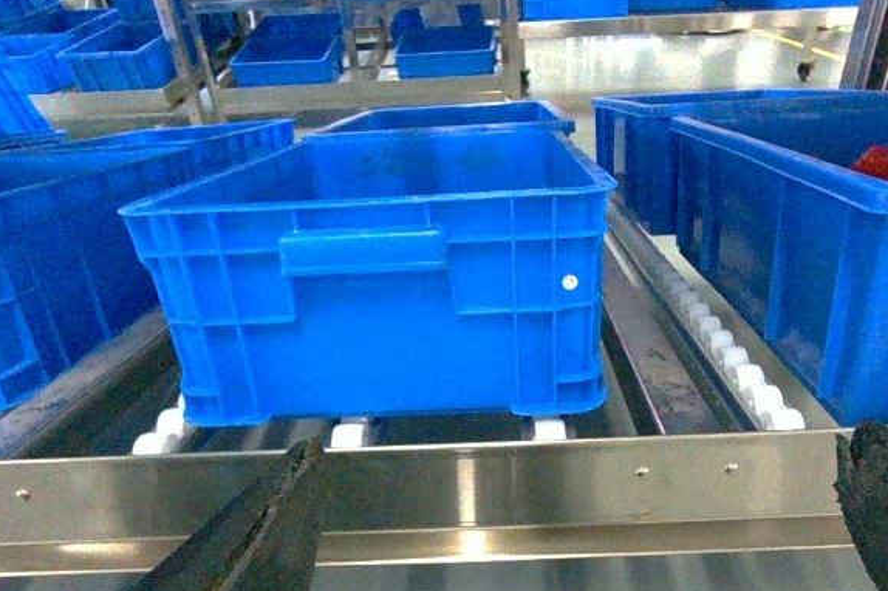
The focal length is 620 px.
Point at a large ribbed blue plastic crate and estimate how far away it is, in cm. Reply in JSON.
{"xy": [350, 273], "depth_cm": 38.6}
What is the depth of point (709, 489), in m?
0.419
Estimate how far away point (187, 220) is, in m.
0.384
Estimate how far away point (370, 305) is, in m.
0.408
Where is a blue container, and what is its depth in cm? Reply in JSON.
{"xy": [636, 141], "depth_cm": 88.3}
